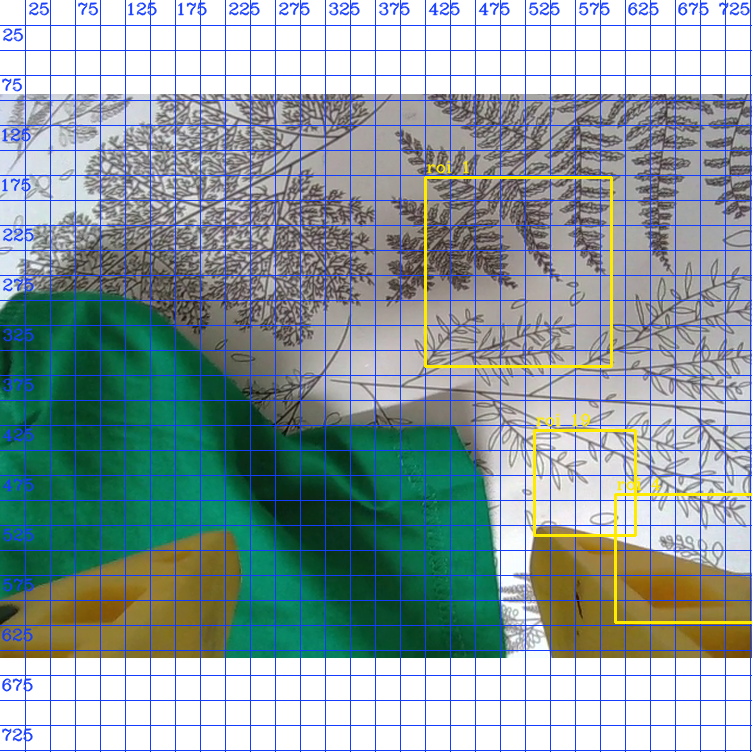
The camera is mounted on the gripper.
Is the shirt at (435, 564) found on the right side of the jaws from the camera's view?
Yes.

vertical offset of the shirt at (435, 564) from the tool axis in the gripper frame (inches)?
1.9 down

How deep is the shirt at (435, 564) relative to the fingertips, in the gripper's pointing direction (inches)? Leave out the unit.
1.6

